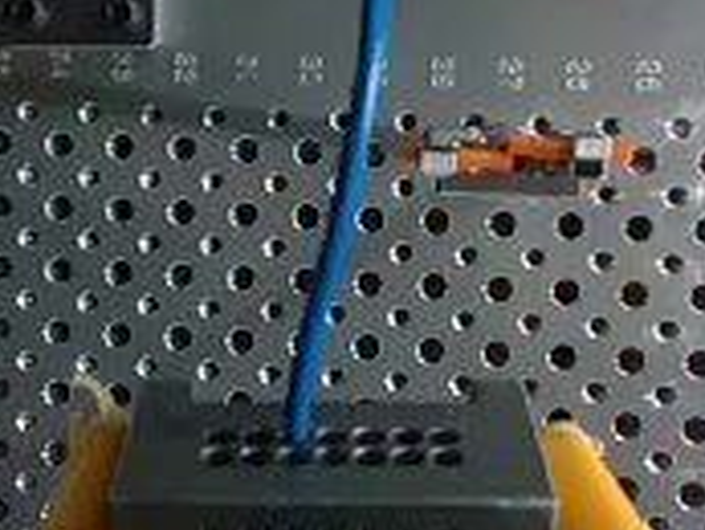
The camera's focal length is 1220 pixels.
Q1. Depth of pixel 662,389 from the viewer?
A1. 0.377 meters.

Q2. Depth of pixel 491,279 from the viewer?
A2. 0.376 meters.

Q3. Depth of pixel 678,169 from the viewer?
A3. 0.367 meters.

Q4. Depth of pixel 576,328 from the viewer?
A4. 0.374 meters.

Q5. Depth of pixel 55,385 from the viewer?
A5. 0.394 meters.

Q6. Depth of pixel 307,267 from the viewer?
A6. 0.381 meters.

